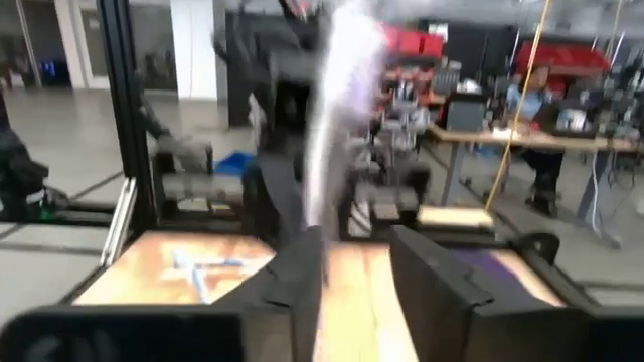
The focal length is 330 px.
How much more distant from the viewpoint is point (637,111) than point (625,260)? It's 1.2 feet farther away.
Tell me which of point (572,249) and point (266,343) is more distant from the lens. Point (572,249), by depth.
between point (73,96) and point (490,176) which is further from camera My answer is point (73,96).
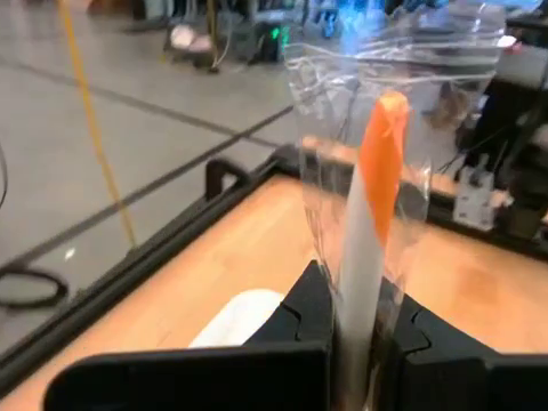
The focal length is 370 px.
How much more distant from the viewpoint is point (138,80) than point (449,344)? It's 12.3 feet farther away.
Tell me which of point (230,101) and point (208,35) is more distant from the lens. Point (208,35), by depth.
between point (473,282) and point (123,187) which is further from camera My answer is point (123,187).
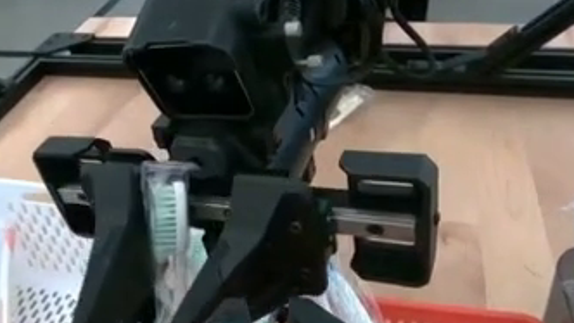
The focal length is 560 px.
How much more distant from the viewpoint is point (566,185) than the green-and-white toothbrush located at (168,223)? It's 0.8 feet farther away.
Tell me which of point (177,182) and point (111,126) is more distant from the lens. Point (111,126), by depth.
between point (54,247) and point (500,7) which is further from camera My answer is point (500,7).
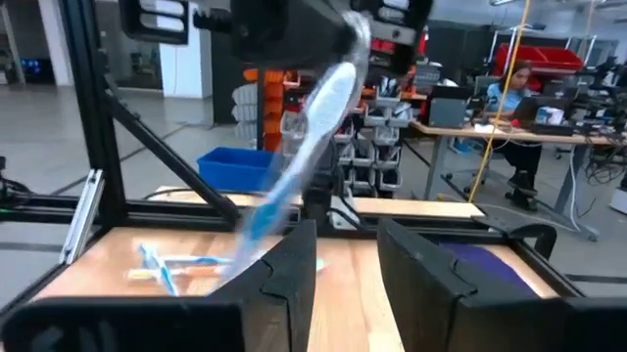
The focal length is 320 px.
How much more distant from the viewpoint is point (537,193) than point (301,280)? It's 8.6 feet farther away.
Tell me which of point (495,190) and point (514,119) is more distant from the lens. Point (495,190), by depth.
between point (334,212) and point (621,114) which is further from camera My answer is point (621,114).
